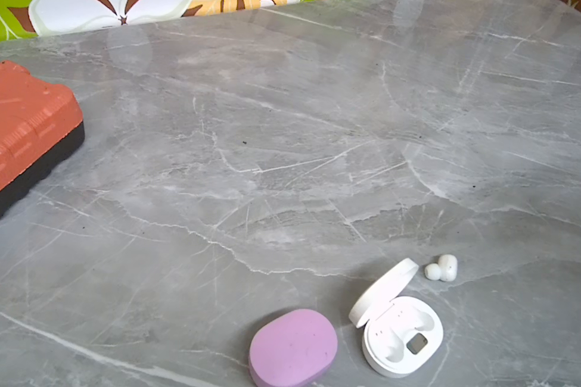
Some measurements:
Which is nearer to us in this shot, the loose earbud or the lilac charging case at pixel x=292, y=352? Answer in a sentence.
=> The lilac charging case is in front.
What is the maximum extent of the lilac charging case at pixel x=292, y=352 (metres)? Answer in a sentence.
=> It's 0.061 m long.
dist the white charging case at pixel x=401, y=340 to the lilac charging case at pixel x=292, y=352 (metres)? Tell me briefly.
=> ~0.076 m
